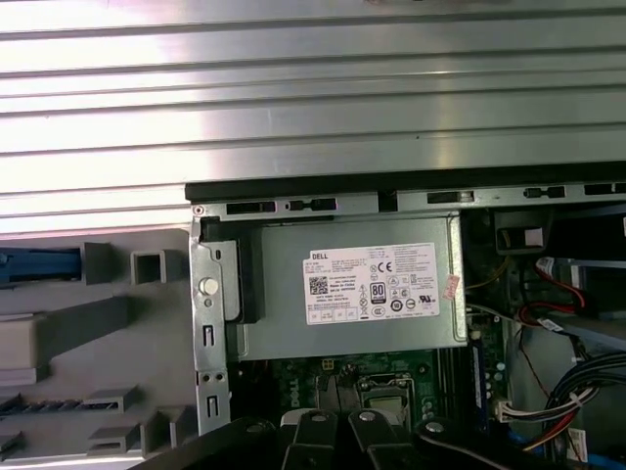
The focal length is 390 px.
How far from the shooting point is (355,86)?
0.385m

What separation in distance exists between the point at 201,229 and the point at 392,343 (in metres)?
0.125

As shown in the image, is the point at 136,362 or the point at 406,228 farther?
the point at 136,362

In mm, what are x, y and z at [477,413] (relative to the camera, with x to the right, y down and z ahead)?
(149, 155, 344)

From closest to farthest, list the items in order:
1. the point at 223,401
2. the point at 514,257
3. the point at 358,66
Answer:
the point at 223,401 < the point at 514,257 < the point at 358,66

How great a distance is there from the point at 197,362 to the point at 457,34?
0.387m

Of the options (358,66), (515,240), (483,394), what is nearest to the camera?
(515,240)

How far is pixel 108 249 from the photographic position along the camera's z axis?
0.367 meters

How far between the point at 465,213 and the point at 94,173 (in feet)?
1.125

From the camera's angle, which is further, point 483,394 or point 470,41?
point 470,41

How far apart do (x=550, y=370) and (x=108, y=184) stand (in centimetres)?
46.2

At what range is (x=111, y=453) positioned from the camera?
1.147ft

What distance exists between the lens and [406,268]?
0.735ft

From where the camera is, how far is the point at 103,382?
36.6cm

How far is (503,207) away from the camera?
8.62 inches

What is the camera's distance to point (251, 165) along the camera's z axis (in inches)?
15.02

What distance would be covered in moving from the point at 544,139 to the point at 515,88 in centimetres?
5.9

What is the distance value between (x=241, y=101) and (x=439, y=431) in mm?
350

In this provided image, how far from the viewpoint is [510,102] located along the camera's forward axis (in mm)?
388

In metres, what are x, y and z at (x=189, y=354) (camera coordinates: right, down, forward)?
(-0.117, 0.110, 0.371)

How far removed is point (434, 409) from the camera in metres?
0.361

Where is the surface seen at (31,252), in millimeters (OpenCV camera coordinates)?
(-203, 9, 278)
